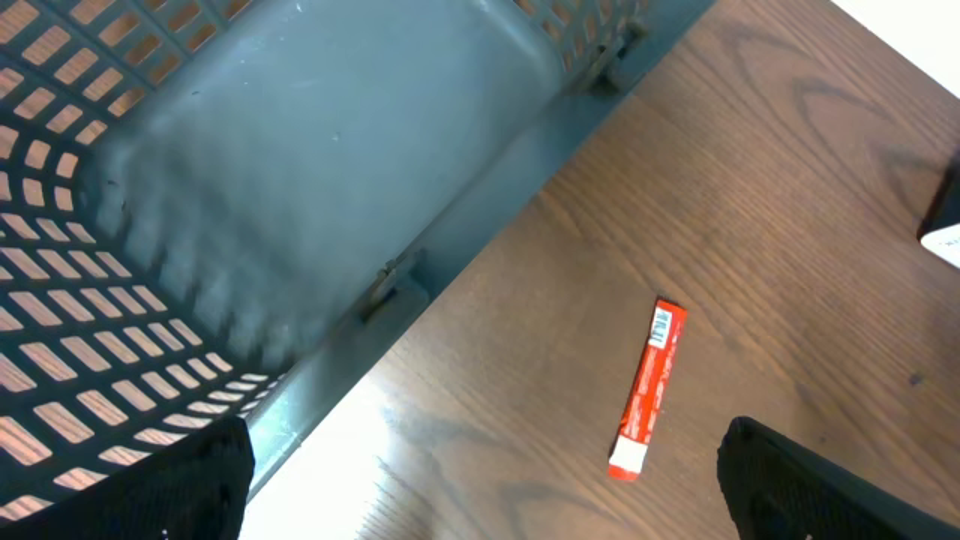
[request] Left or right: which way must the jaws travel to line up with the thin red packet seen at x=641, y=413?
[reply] The lateral correction needed for the thin red packet seen at x=641, y=413 is to the right.
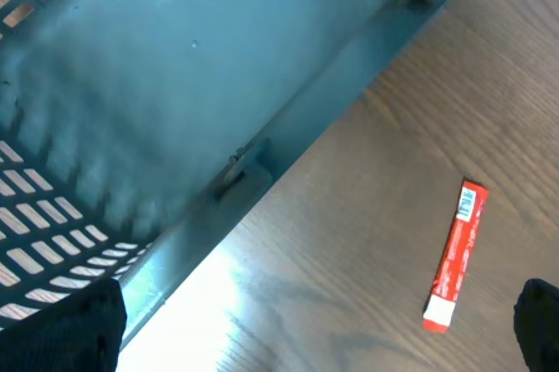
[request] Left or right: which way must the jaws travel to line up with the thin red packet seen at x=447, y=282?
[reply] The lateral correction needed for the thin red packet seen at x=447, y=282 is to the right.
